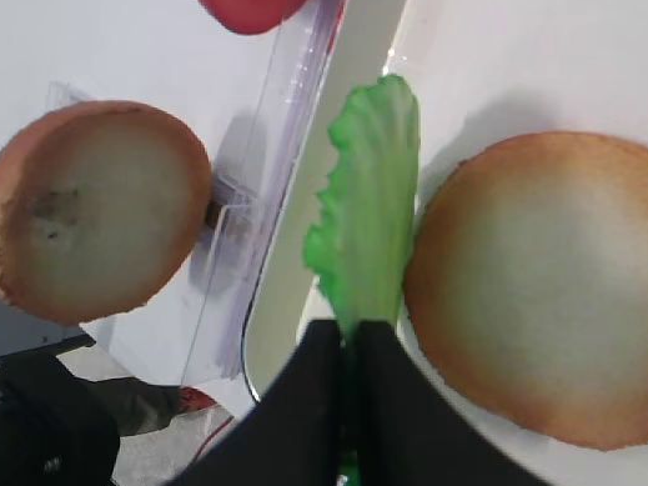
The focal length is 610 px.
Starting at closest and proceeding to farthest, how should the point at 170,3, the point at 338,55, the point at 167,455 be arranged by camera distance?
the point at 338,55 → the point at 170,3 → the point at 167,455

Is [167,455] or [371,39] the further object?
[167,455]

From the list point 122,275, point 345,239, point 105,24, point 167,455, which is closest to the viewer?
point 345,239

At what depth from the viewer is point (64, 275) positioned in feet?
0.777

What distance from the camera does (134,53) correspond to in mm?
318

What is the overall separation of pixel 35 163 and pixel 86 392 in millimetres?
215

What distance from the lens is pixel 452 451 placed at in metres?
0.073

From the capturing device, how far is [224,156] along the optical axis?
0.943 ft

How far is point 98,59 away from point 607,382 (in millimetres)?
295

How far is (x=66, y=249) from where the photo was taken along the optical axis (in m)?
0.234

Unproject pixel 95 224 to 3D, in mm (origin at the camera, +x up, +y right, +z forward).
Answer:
(7, -87, 239)

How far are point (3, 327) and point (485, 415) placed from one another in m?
0.811

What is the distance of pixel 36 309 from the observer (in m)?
0.234

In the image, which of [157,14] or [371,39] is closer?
[371,39]

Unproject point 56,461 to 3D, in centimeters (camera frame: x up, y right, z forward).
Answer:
(-12.6, -15.3, 36.3)

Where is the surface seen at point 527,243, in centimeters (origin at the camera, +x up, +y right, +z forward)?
(0.0, 6.2, 18.2)

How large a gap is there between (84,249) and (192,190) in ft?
0.172

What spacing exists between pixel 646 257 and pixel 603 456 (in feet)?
0.238

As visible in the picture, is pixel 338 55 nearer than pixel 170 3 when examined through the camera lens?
Yes

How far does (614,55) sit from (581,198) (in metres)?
0.047

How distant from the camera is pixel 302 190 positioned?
0.768 ft

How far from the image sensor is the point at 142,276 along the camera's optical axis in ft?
0.875

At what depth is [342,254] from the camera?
126 millimetres
